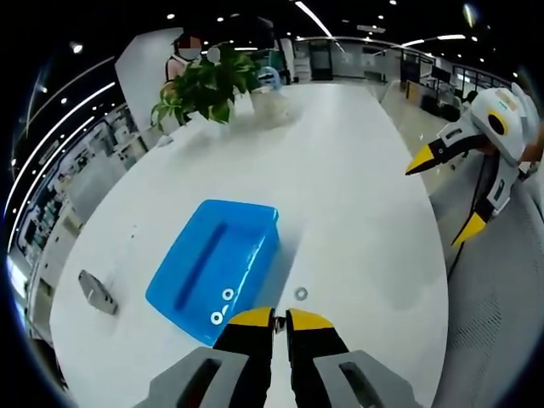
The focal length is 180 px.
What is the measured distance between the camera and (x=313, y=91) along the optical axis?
89.8cm

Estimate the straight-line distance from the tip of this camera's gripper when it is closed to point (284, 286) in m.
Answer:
0.092

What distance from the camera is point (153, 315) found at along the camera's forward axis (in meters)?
0.191

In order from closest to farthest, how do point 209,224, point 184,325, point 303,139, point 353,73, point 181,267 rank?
point 184,325, point 181,267, point 209,224, point 303,139, point 353,73

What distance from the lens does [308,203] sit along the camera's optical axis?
0.286 meters

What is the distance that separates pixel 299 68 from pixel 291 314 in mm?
6488

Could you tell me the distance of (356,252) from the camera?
217 millimetres

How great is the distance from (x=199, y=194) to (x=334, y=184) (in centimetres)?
27.6

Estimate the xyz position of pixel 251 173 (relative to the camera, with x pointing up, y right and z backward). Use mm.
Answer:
(99, -64, -368)

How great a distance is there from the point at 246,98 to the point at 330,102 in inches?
25.90

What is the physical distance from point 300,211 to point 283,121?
0.417 meters

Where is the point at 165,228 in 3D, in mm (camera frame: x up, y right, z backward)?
(-16, -234, -307)

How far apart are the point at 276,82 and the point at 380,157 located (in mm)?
448

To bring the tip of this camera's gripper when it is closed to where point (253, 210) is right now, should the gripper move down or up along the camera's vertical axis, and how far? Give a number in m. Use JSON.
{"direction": "up", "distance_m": 0.071}

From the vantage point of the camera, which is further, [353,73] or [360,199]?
[353,73]

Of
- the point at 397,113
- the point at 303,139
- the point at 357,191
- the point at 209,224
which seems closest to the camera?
the point at 209,224

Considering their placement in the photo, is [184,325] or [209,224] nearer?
[184,325]

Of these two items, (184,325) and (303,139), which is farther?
(303,139)

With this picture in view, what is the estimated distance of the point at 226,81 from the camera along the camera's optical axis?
39.7 cm

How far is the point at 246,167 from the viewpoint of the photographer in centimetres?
38.5

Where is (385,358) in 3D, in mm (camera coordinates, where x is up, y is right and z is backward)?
(-149, 112, -126)

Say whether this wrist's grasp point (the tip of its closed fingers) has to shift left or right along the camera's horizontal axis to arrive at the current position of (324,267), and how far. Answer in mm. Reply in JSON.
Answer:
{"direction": "right", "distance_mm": 49}

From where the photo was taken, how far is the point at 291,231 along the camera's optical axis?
0.256m

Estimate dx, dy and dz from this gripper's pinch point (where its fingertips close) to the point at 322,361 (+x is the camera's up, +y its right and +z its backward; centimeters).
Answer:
(0.6, 1.2, 6.5)

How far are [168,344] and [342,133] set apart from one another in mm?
591

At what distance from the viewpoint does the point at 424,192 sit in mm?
259

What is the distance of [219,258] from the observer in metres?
0.242
